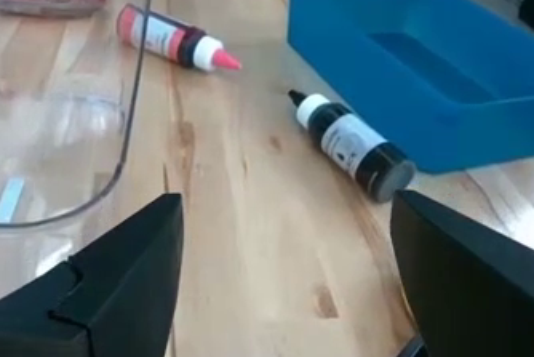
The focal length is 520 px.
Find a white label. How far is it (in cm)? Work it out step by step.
Location: (350, 138)
Edges: (334, 160), (365, 124)
Apparent size = sqrt((365 - 334)^2 + (160 - 124)^2) = 48 px
True size: about 3.2 cm
Distance = focal length * true size / apparent size = 520 * 3.2 / 48 = 34.7 cm
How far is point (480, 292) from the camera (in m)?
0.073
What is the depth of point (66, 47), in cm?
45.9
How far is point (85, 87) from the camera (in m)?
0.412
